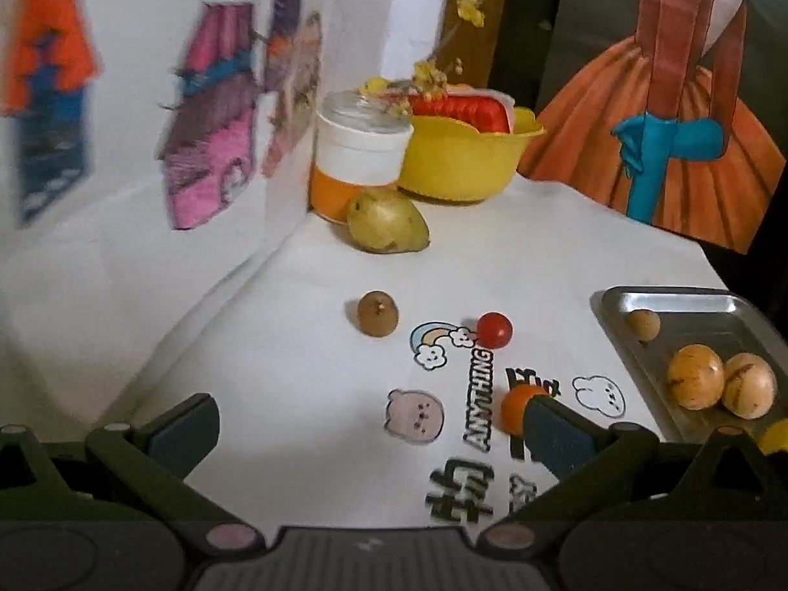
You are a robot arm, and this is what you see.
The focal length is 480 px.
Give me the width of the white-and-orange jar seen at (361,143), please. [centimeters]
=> About 7.5 centimeters.
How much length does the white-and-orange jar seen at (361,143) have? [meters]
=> I'd guess 0.114 meters.
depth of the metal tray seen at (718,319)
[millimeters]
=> Roughly 372 millimeters.
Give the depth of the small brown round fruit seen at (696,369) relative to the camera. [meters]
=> 0.260 meters from the camera.
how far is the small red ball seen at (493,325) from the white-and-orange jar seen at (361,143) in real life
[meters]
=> 0.182 meters
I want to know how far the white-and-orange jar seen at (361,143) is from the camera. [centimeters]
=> It's roughly 37.6 centimeters from the lens.
